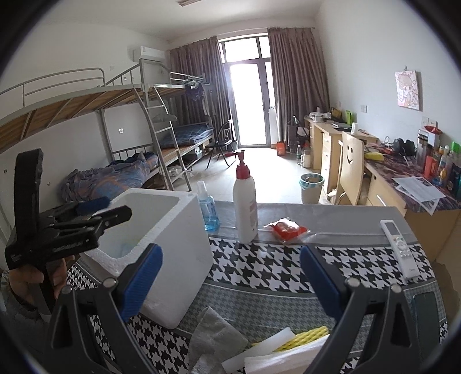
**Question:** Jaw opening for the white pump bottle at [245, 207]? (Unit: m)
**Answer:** About 0.046 m across.

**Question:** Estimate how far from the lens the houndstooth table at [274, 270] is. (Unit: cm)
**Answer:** Roughly 30.7 cm from the viewpoint.

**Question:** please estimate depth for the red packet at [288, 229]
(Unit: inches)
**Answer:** 14.5 in.

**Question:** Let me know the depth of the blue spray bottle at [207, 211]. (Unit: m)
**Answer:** About 0.413 m.

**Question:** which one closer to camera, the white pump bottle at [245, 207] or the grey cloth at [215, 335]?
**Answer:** the grey cloth

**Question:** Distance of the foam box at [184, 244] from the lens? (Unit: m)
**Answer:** Close to 0.241 m.

